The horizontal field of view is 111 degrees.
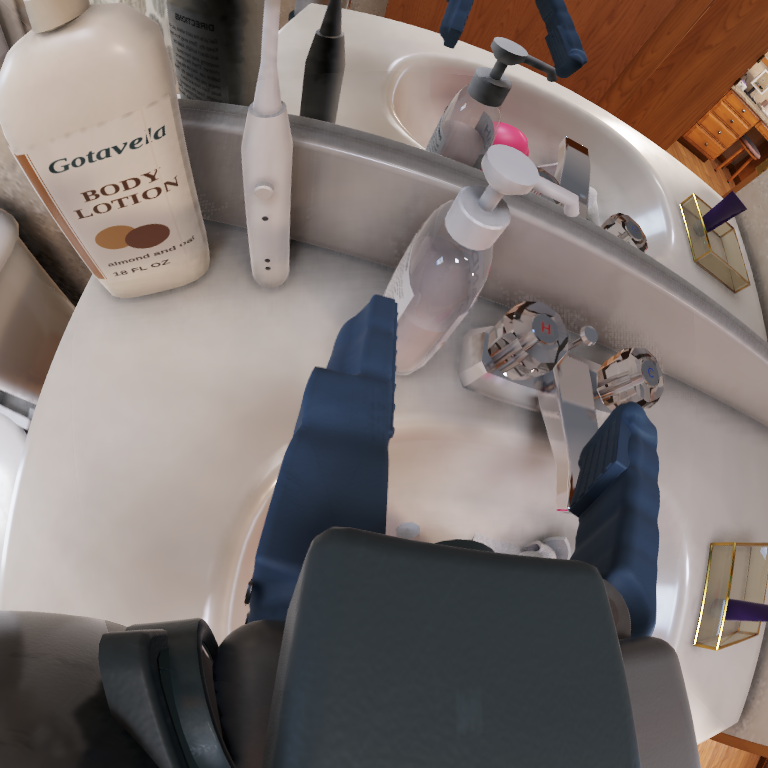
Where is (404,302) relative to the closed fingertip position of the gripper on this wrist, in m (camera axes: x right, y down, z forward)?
(0.010, -0.026, 0.062)

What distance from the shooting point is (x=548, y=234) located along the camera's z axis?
23.8cm

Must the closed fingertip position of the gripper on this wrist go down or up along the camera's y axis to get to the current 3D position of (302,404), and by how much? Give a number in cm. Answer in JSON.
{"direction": "down", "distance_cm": 2.2}

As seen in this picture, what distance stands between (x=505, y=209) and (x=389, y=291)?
0.099 meters

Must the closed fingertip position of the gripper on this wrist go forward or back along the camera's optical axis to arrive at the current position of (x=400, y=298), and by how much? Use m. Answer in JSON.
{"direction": "forward", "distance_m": 0.066}

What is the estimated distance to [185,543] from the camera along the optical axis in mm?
228

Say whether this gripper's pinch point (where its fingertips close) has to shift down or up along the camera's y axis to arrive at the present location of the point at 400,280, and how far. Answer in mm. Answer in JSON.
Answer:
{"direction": "up", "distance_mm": 41}

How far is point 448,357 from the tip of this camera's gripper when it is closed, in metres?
0.165

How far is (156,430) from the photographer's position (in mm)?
244

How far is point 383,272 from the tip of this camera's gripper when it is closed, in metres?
0.182

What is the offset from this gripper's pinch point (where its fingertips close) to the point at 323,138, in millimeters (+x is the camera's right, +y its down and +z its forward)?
(-38, -134, 62)

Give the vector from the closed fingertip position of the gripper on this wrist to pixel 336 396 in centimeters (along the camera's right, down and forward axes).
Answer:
(-1.2, 2.0, -6.3)

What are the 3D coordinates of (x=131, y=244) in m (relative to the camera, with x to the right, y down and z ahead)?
(-0.159, -0.088, 0.205)

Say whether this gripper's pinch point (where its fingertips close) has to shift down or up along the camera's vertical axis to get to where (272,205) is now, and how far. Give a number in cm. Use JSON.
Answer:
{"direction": "up", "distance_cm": 8.3}

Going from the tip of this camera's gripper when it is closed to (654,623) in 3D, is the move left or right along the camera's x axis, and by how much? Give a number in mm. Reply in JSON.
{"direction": "right", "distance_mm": 58}

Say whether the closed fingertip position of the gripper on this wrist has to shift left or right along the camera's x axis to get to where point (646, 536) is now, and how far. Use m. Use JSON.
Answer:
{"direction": "right", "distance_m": 0.067}

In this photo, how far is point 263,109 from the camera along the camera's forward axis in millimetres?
145

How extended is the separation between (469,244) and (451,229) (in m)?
0.011

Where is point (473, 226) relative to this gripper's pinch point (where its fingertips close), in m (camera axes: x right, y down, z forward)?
(0.038, -0.052, 0.013)
